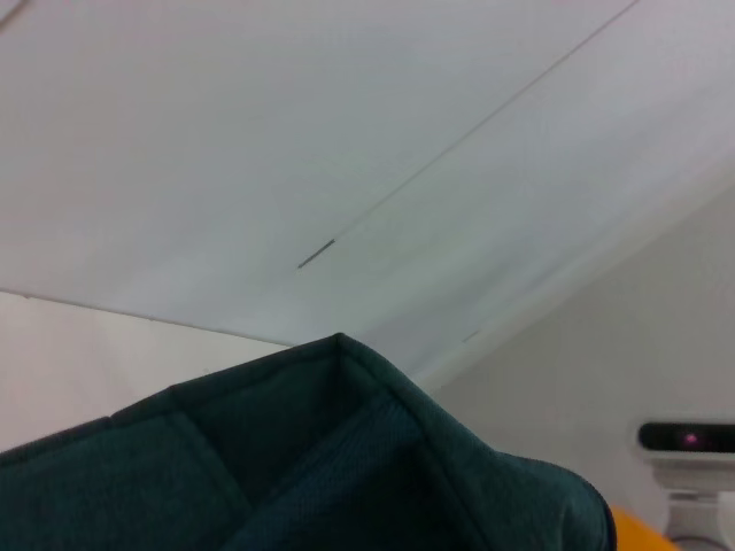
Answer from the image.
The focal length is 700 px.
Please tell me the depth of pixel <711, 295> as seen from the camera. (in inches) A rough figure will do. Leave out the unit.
61
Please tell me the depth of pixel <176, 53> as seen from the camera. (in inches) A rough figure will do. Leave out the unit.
14
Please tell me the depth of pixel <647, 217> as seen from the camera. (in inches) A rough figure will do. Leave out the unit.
52
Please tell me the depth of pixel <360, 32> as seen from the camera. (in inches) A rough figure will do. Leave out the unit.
17
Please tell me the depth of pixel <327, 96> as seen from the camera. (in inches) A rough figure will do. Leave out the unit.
18
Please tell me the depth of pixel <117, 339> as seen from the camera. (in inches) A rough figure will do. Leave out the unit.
21
